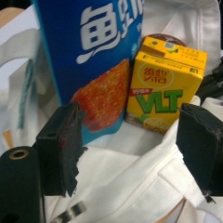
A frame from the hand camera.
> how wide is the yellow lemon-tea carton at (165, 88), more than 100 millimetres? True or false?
false
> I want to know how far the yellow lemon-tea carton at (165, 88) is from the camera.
It's 201 millimetres away.
